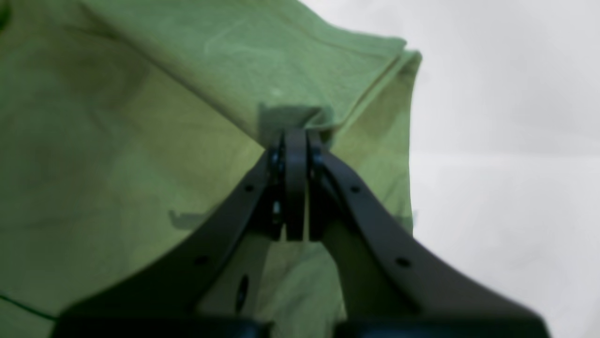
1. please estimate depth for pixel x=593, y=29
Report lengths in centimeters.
17.7 cm, roughly.
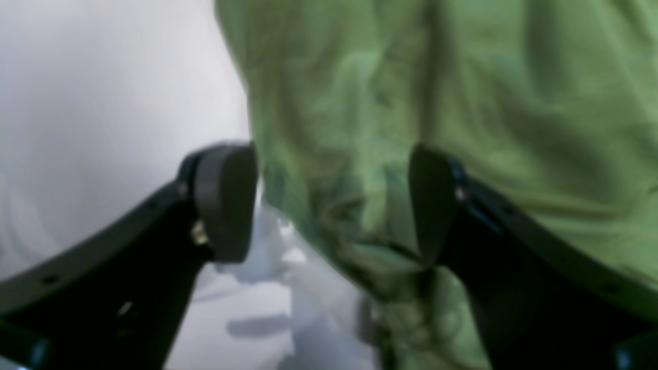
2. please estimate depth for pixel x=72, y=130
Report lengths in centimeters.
21.6 cm, roughly.
